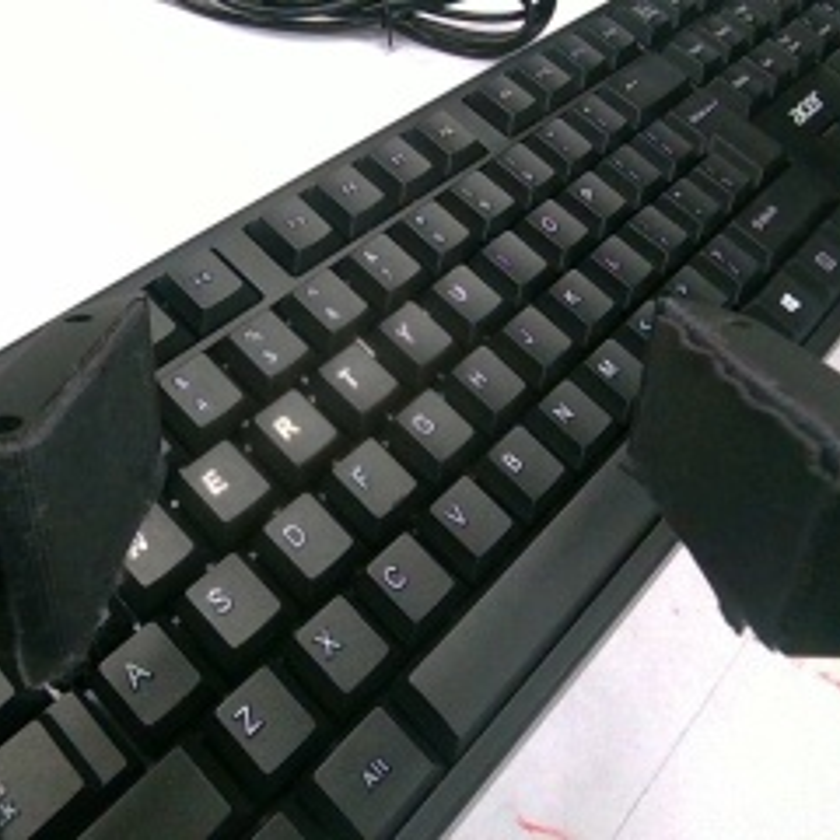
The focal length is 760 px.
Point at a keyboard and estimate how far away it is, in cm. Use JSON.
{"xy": [400, 544], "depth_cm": 15.0}
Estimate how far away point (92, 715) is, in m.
0.13
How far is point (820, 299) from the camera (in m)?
0.21
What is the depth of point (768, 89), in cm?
25.0
